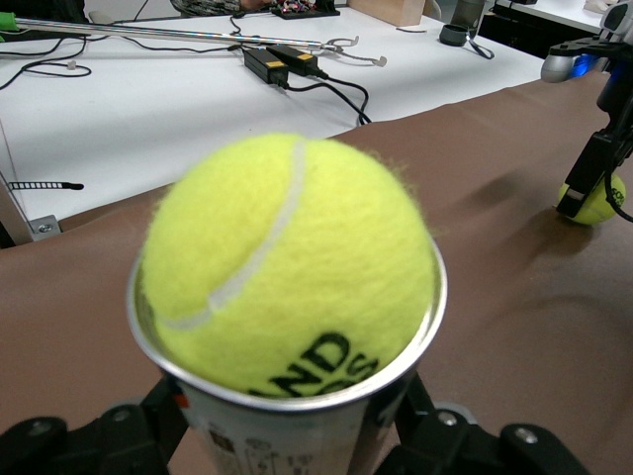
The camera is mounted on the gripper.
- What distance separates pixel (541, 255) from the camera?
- ~16.3 in.
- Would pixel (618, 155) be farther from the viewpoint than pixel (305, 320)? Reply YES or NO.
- YES.
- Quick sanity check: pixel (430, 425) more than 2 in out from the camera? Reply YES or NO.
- YES.
